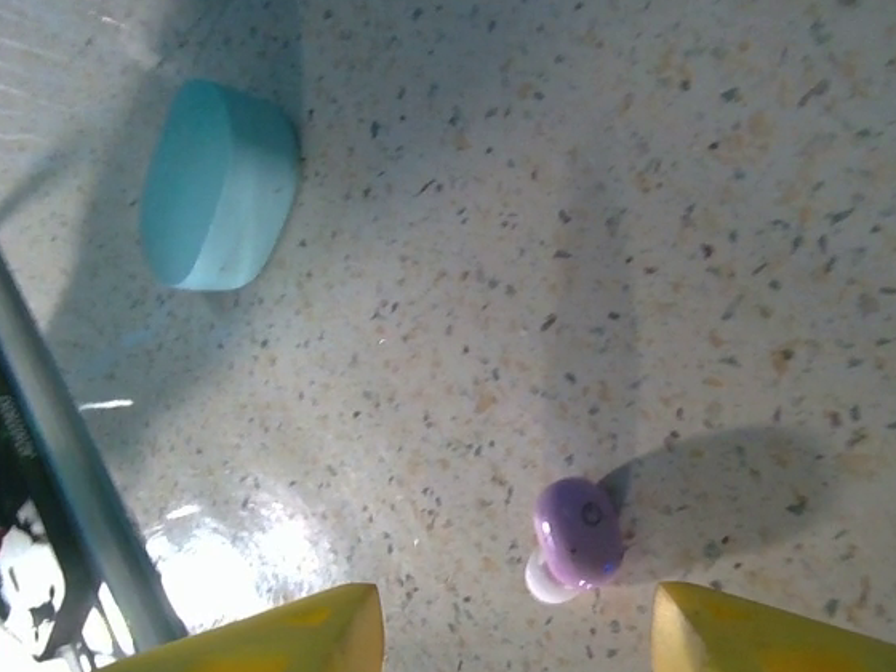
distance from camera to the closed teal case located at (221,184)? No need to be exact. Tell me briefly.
Depth: 16 centimetres.
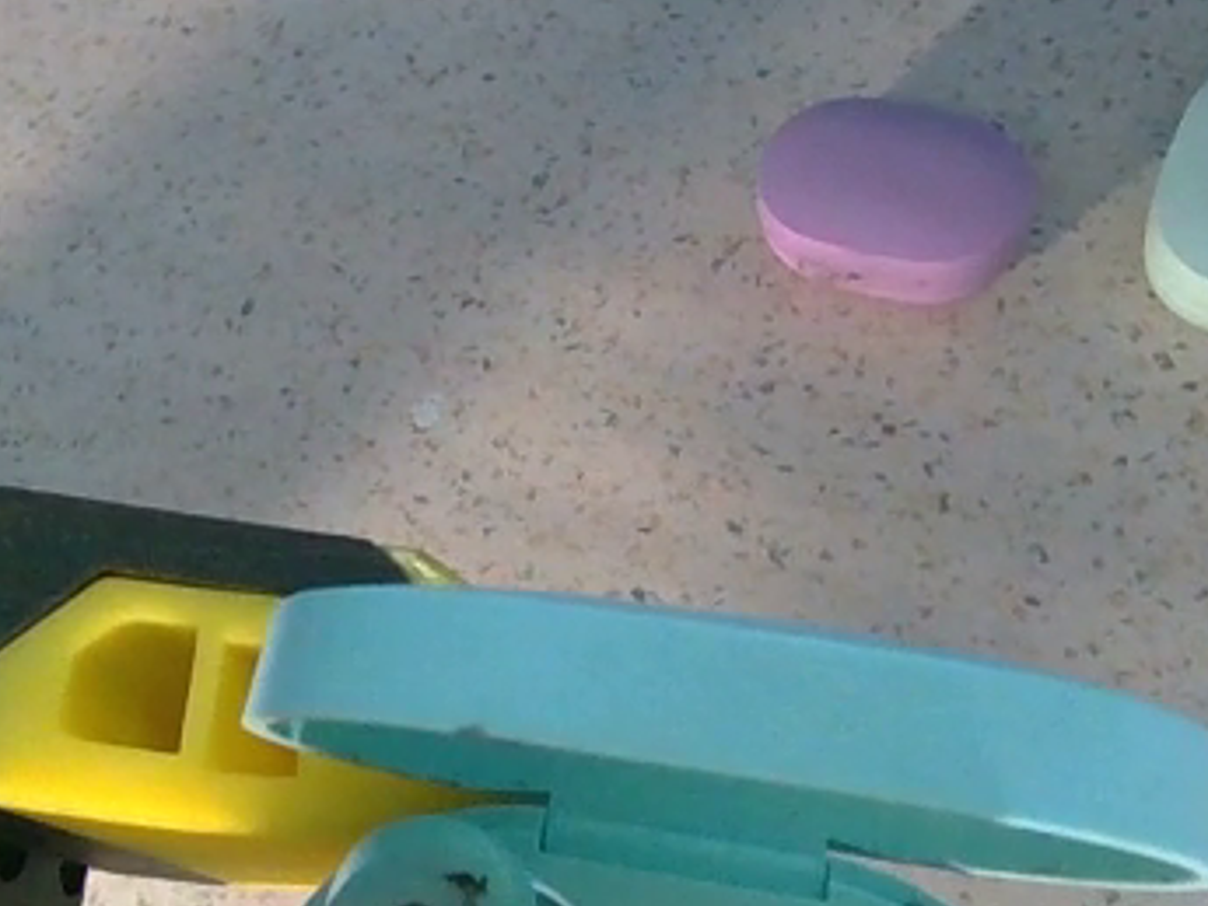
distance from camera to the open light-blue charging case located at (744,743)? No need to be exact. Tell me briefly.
Depth: 7 centimetres.
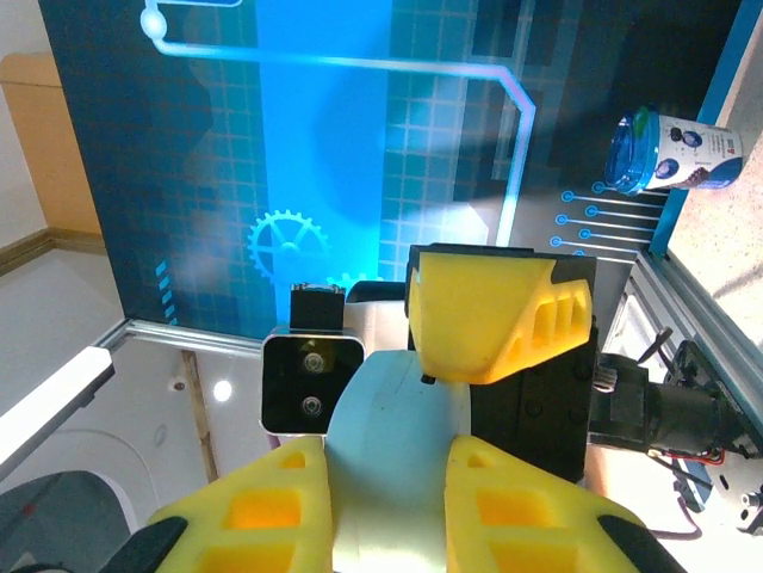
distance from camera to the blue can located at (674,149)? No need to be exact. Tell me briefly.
Depth: 48 centimetres.
